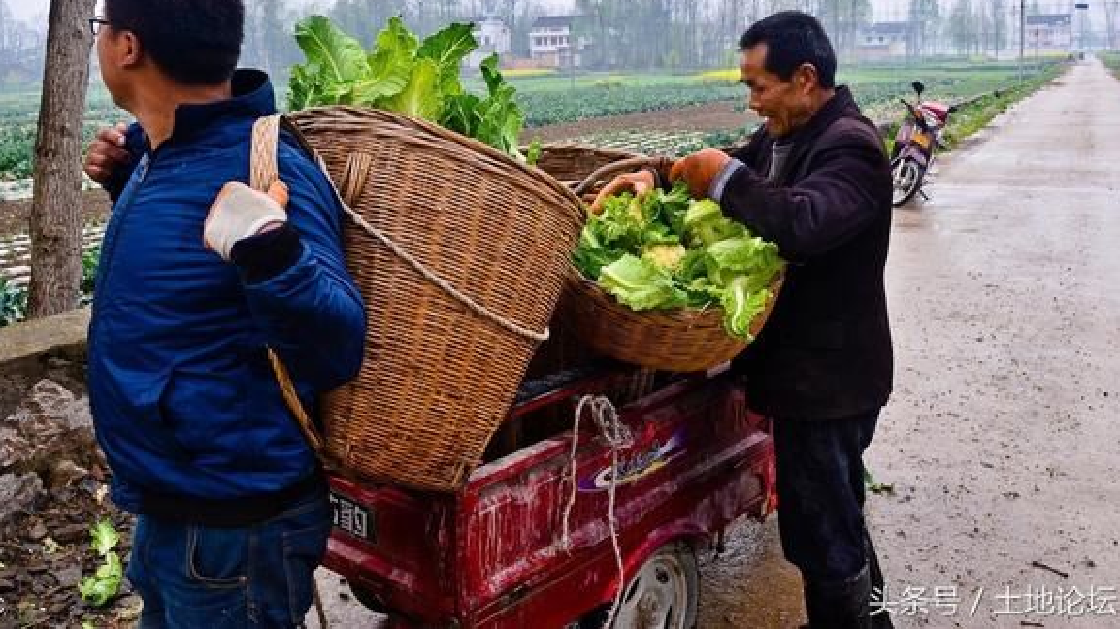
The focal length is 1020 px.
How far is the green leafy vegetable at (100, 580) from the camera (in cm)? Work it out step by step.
Edges: (122, 559), (83, 600)
Actual size ≈ 20.3 cm
Size in the image = √((122 − 83)² + (600 − 559)²) = 57 px
Distance = focal length × actual size / size in the image = 1020 × 20.3 / 57 = 363.3 cm
